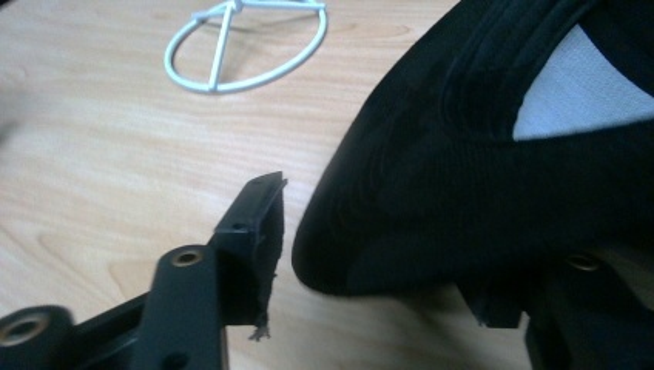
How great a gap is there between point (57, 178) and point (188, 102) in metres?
0.098

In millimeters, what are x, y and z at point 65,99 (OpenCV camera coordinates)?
(-217, -71, 277)

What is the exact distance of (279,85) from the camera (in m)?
0.234

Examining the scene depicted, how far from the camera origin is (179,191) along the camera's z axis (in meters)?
0.193

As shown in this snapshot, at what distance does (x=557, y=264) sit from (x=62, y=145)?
0.973ft

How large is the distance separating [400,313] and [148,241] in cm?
13.3

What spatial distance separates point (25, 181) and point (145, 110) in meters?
0.090

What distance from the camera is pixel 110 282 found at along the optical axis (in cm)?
16.7

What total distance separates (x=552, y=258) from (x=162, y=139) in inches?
8.83

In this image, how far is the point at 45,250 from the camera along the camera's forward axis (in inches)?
7.32

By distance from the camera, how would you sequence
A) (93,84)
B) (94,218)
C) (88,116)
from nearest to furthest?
(94,218) < (88,116) < (93,84)

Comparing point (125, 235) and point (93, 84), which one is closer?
point (125, 235)

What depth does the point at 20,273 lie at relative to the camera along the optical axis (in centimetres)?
18.0

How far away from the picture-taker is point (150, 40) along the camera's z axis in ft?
1.017

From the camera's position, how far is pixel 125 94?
264mm

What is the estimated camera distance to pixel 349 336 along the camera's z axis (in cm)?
13.4

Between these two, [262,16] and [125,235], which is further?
[262,16]

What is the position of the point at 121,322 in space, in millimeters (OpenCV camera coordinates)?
(-40, 27, 65)

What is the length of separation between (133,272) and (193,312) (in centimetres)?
13.7

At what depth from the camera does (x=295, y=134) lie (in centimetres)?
20.3

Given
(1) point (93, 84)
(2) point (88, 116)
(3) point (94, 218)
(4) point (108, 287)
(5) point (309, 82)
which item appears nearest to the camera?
(4) point (108, 287)

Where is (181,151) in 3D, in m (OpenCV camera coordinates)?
(-0.092, -0.021, 0.212)

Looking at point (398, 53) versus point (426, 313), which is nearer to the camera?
point (426, 313)
